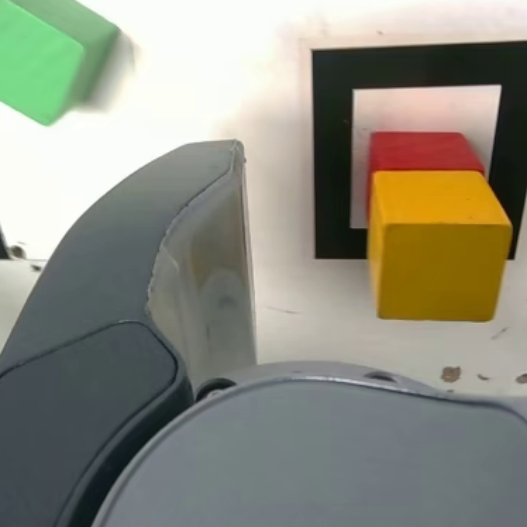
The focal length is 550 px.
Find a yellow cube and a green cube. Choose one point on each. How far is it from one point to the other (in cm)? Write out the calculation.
Yellow cube: pixel (440, 224), depth ≈ 17.7 cm
Green cube: pixel (41, 48), depth ≈ 20.7 cm
Offset across the image ≈ 15.4 cm
Depth offset = 20.7 - 17.7 = 3.0 cm
Distance = √(offset across the image² + depth offset²) = √(15.4² + 3.0²) = 15.7 cm
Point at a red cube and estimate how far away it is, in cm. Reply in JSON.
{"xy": [392, 150], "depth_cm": 22.9}
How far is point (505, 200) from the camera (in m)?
0.25
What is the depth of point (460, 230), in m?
0.18
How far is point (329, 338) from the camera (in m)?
0.30
